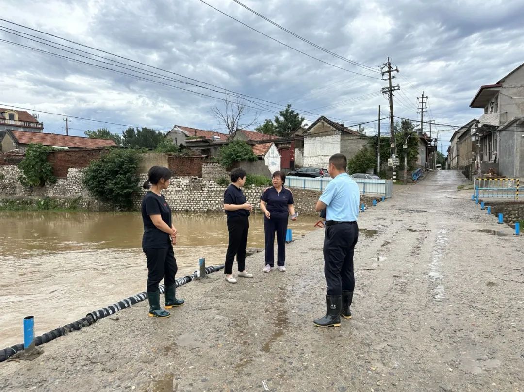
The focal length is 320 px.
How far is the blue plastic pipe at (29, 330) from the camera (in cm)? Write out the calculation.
Edge pixels: (28, 316), (28, 348)
Actual size ≈ 28.5 cm
Apparent size = 348 - 316 = 32 px
Depth = focal length × actual size / apparent size = 320 × 28.5 / 32 = 285.0 cm
